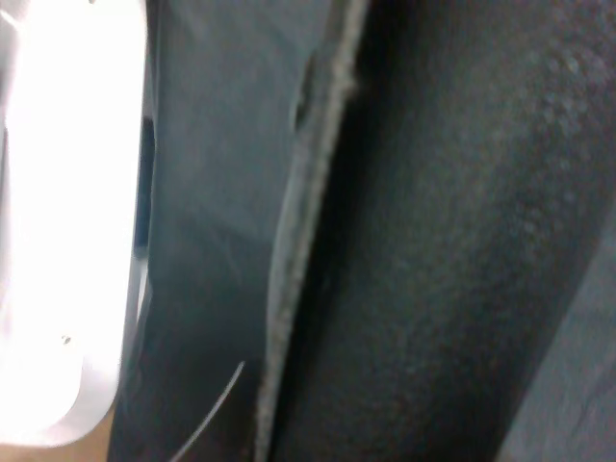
Quick one: depth of the spot at pixel [244, 25]? No need to be exact.
Answer: 35 cm
Roughly how far is the spot at pixel [576, 410] from the spot at pixel [178, 362] in the actual scene? No need to be exact.
Answer: 23 cm
Depth estimate for the spot at pixel [581, 358], please. No need to be exact.
Answer: 35 cm
What is the distance between the camera and the spot at pixel [236, 159]? No need to be exact.
Answer: 35 cm
How much distance lies between the spot at pixel [89, 105] and the spot at pixel [123, 445], point to point? No need to be exact.
Answer: 20 cm
What's the depth to the spot at pixel [178, 362]? No need to be exact.
Answer: 34 cm
